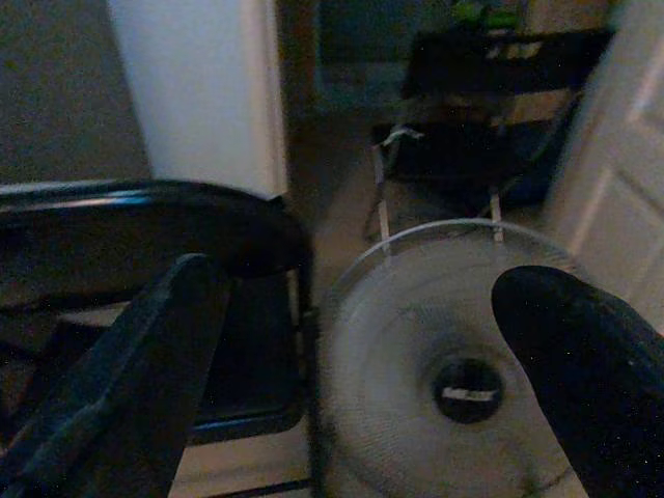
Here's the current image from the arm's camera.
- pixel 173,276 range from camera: 3.1 inches
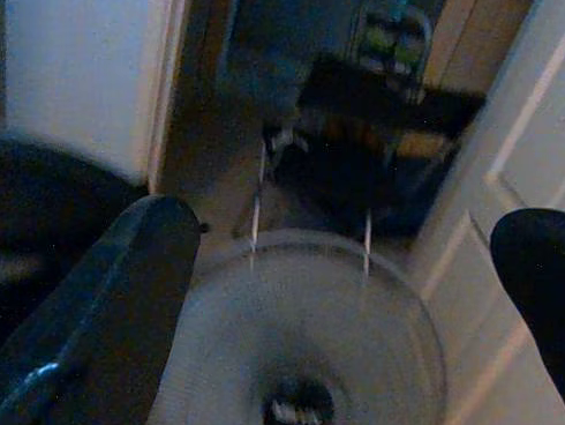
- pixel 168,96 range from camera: 42.2 inches
